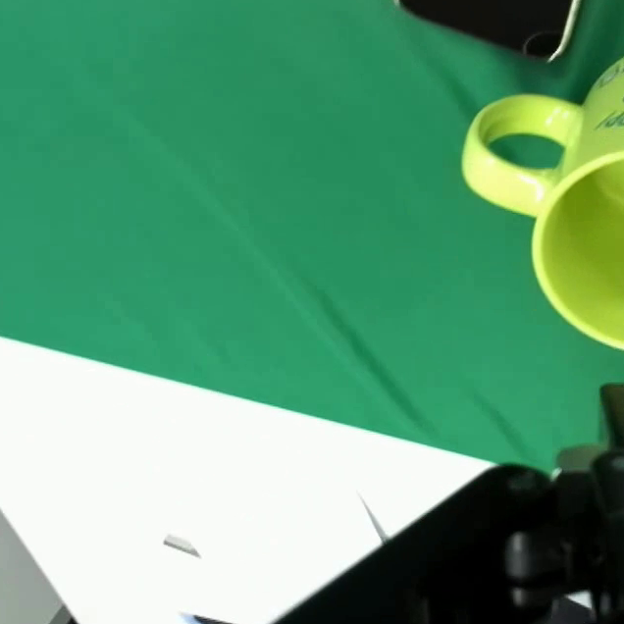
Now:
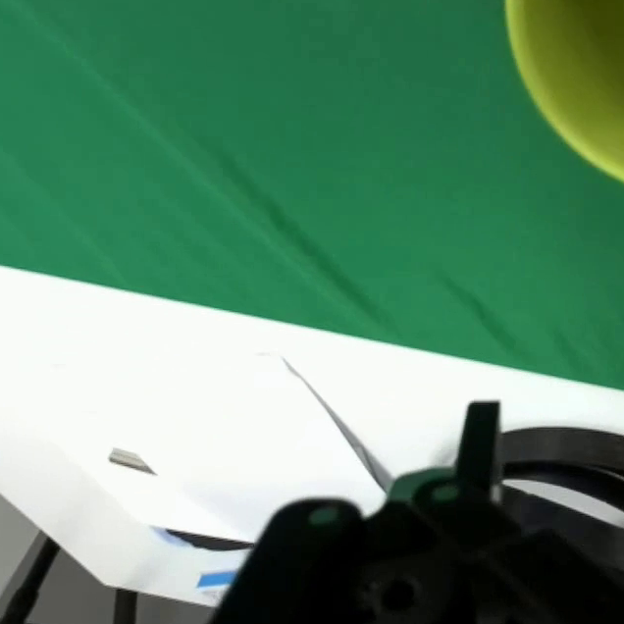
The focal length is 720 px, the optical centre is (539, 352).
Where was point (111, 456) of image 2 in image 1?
[165, 540]
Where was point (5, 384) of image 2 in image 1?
[90, 469]
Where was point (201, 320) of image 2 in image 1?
[273, 420]
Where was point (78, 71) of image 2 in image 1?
[236, 240]
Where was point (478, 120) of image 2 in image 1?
[508, 285]
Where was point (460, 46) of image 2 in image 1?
[500, 239]
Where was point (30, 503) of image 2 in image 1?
[72, 586]
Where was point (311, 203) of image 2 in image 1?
[382, 335]
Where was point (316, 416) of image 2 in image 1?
[352, 507]
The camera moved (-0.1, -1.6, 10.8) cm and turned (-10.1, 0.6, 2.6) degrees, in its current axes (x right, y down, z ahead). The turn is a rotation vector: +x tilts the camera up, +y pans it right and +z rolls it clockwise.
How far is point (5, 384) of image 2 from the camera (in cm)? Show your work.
Same point in image 1: (90, 469)
Lens distortion: small
Without the rotation = (90, 469) rotated by (10.1, -0.6, -2.6) degrees = (89, 362)
Shift in x = 89 - 5 = 84 px
Pixels from centre = 89 - 539 = -450 px
Depth = (focal length * move right - pixels from centre * move ahead) / shift = (720 * (-0.1) - (-450) * 10.8) / 84 = (-72 - (-4860)) / 84 = 4788 / 84 = 57.0 cm
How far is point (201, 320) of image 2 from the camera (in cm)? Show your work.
Same point in image 1: (273, 420)
Lens distortion: small
Without the rotation = (273, 420) rotated by (10.1, -0.6, -2.6) degrees = (266, 305)
Shift in x = 266 - 201 = 65 px
Pixels from centre = 266 - 539 = -273 px
Depth = (focal length * move right - pixels from centre * move ahead) / shift = (720 * (-0.1) - (-273) * 10.8) / 65 = (-72 - (-2948.4)) / 65 = 2876.4 / 65 = 44.3 cm
